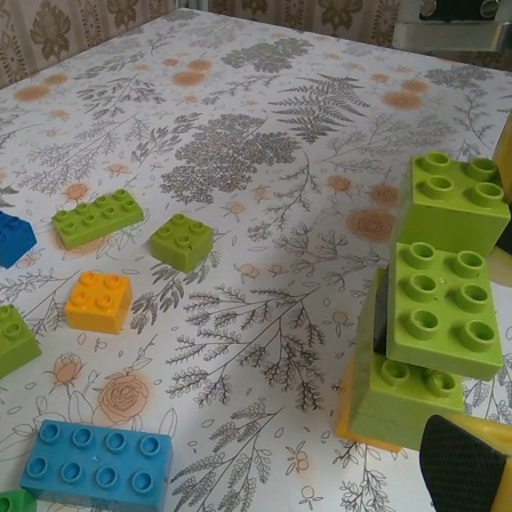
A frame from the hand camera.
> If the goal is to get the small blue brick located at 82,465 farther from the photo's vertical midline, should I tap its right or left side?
right
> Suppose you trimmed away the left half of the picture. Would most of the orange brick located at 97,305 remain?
no
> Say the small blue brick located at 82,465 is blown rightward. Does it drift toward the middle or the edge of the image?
the middle
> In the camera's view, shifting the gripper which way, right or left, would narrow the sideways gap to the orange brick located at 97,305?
left
